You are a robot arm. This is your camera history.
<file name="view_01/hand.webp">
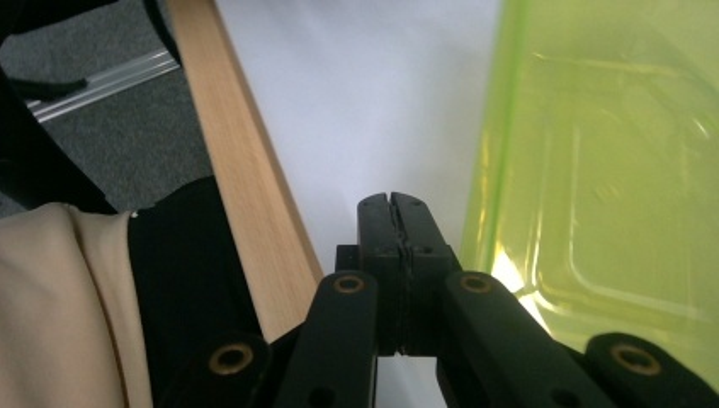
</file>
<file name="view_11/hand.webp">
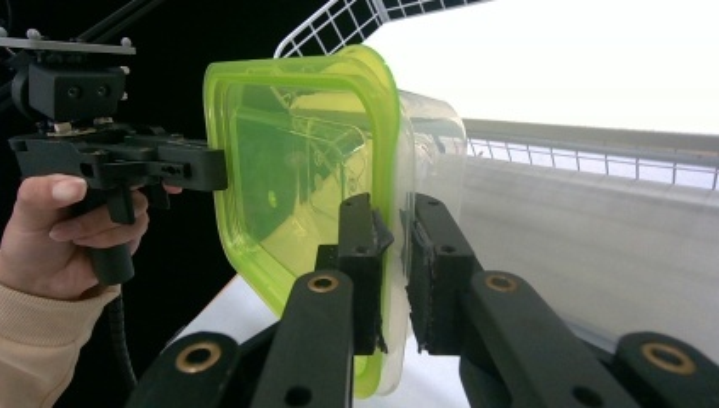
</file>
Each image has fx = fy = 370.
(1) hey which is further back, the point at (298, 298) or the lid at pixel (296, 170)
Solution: The lid at pixel (296, 170) is more distant.
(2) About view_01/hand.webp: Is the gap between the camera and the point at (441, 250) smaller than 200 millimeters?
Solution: yes
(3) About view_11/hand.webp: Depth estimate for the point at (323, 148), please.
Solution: 175 millimeters or so.
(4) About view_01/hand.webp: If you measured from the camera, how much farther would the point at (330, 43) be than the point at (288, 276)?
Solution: 36 millimeters.
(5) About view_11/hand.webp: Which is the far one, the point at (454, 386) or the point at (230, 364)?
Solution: The point at (454, 386) is the more distant one.
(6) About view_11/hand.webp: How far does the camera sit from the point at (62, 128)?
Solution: Around 232 millimeters.
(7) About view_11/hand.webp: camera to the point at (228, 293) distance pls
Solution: About 538 millimeters from the camera.
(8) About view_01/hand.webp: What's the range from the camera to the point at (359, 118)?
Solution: The point at (359, 118) sits about 163 millimeters away.
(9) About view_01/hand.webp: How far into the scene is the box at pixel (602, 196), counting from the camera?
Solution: 145 millimeters or so.
